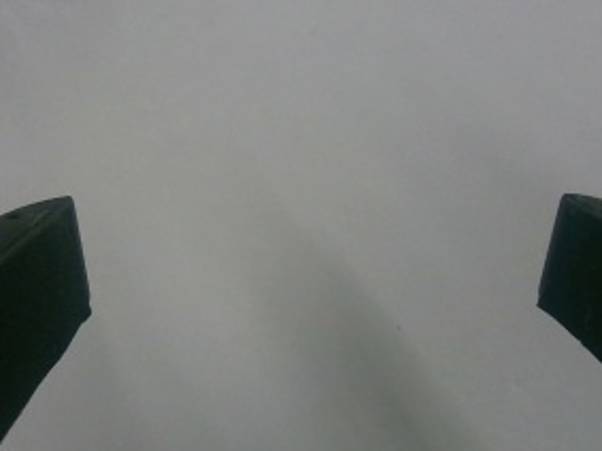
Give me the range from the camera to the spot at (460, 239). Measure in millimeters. Its depth is about 170 mm.
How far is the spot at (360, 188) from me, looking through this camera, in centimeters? 17.9 cm, roughly.
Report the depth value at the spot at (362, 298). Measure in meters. That's 0.161 m.
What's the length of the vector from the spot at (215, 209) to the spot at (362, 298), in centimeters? Roughly 6.4 cm in a straight line.
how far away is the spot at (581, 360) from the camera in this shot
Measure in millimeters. 154 mm, roughly.
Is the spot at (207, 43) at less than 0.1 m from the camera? nope
